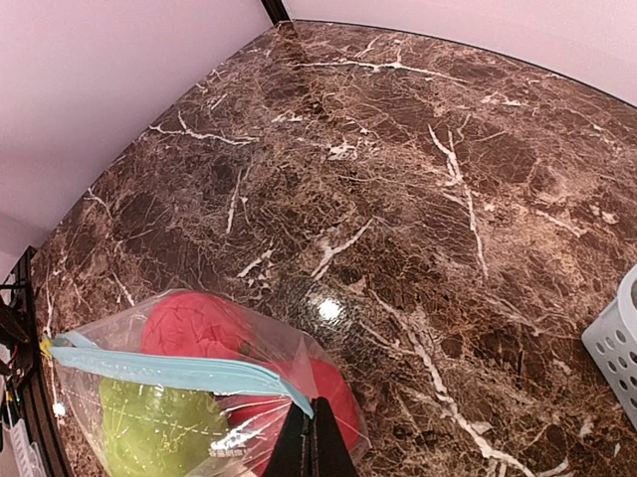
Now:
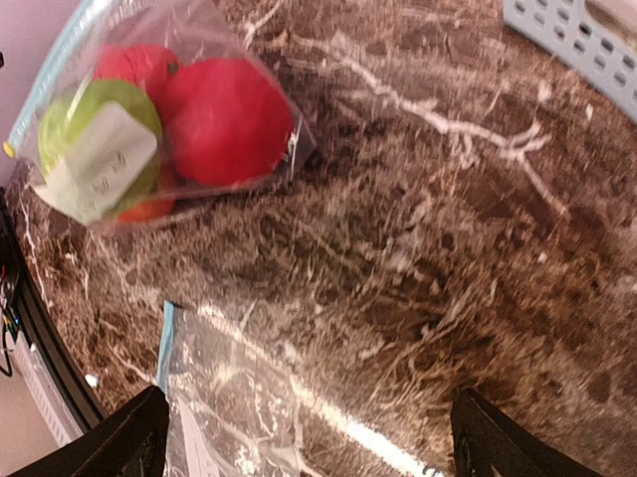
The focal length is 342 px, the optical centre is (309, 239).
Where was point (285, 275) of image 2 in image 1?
out of view
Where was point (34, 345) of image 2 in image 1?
[34, 442]
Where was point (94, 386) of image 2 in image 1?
out of view
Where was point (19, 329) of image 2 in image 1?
[20, 414]
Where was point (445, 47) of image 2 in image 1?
[516, 363]
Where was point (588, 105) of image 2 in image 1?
[617, 444]
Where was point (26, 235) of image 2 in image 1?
[45, 327]
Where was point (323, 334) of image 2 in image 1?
out of view
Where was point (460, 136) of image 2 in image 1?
[498, 464]
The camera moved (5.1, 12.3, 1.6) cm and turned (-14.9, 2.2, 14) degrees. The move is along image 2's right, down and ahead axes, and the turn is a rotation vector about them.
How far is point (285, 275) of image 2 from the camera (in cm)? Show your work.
Same point in image 1: out of view, so can't triangulate
Depth ≈ 20.1 cm
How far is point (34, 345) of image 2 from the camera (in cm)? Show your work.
Same point in image 1: (34, 442)
Lens distortion: too large to triangulate
Depth ≈ 32.0 cm
